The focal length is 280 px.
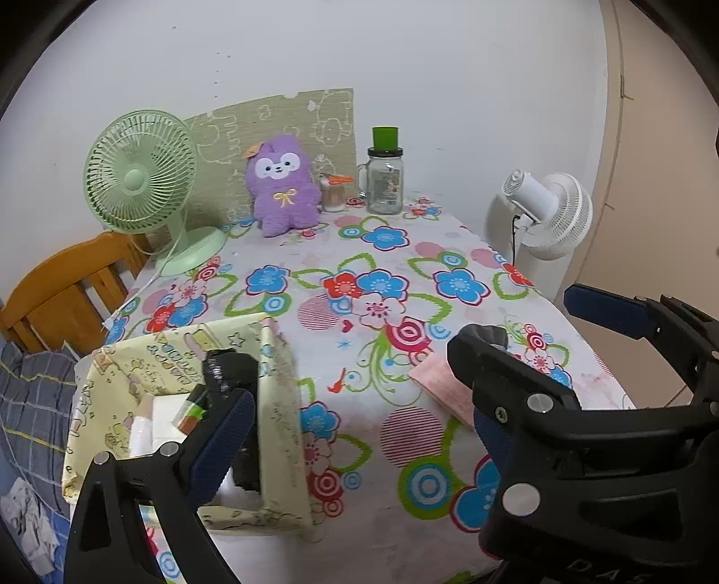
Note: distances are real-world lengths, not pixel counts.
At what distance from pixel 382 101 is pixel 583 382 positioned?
2.197 ft

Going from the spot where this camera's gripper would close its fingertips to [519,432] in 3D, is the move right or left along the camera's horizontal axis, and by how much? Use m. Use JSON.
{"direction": "right", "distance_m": 0.037}

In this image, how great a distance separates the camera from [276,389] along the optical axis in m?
0.165

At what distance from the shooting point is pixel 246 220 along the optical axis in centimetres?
59.2

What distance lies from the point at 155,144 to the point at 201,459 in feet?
1.460

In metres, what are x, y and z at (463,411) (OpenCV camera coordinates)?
(0.093, 0.089, 0.231)

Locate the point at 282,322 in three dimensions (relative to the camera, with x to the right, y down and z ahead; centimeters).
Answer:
(-9.9, 1.0, 33.6)

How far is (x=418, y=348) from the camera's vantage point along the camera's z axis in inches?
11.67

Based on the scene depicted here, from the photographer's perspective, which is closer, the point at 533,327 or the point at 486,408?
the point at 486,408

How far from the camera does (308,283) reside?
38.2 cm

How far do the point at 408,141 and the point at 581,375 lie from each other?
62.8 centimetres

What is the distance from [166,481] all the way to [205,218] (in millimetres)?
669

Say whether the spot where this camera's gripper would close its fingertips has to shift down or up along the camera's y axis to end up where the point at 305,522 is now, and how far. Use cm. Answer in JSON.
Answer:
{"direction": "down", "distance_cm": 10.1}

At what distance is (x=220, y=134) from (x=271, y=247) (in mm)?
306

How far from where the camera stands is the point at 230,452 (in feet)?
0.272

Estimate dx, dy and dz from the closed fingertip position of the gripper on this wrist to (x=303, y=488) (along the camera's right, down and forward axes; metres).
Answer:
(-0.041, 0.089, 0.035)

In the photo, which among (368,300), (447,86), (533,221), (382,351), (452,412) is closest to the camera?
(452,412)

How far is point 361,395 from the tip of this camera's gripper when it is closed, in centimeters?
13.6

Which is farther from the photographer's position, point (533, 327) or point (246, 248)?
point (246, 248)

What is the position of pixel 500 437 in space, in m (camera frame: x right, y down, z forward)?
(0.040, 0.035, 0.066)

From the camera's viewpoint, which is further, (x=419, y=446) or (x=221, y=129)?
(x=221, y=129)

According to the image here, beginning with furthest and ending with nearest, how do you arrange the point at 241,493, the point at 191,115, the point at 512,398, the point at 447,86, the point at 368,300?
the point at 447,86 → the point at 191,115 → the point at 368,300 → the point at 241,493 → the point at 512,398

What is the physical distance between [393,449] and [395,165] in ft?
1.623

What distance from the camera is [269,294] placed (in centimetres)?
37.9

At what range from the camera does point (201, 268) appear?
451mm

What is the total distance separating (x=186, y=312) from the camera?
1.186 feet

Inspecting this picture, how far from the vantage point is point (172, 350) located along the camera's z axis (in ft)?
0.657
